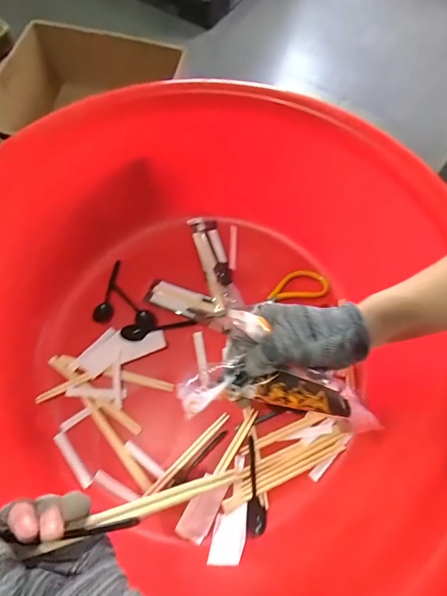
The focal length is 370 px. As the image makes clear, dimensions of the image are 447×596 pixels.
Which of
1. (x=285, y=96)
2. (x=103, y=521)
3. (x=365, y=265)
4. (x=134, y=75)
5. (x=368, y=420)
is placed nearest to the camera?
(x=103, y=521)

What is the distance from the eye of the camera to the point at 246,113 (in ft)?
1.69

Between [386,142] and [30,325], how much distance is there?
59.5 centimetres

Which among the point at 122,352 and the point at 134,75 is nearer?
the point at 122,352

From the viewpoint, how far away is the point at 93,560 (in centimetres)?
25.3

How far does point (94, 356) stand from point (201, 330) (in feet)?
0.58

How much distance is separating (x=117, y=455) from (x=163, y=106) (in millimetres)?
507

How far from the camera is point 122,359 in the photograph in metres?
0.59

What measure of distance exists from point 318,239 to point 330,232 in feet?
0.09

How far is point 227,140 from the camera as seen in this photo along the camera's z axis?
0.54 m

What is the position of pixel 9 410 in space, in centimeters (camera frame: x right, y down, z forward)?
(-31.1, 16.3, 53.9)

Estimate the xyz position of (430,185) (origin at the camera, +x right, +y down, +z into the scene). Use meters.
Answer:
(0.252, -0.137, 0.451)

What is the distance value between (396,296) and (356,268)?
0.26 m

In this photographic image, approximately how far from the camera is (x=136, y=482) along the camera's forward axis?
0.53m

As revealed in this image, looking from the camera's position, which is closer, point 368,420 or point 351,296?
point 368,420

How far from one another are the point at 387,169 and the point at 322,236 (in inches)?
5.74

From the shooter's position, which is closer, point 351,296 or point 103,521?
point 103,521

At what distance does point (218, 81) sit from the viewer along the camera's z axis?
525 millimetres

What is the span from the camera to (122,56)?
0.71 m

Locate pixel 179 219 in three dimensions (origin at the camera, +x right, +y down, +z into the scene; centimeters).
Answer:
(-8.1, -14.5, 68.2)

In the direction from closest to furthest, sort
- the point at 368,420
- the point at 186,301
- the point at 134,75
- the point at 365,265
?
1. the point at 368,420
2. the point at 365,265
3. the point at 186,301
4. the point at 134,75

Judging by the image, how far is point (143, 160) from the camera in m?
0.59

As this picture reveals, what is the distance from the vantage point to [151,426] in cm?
56.3
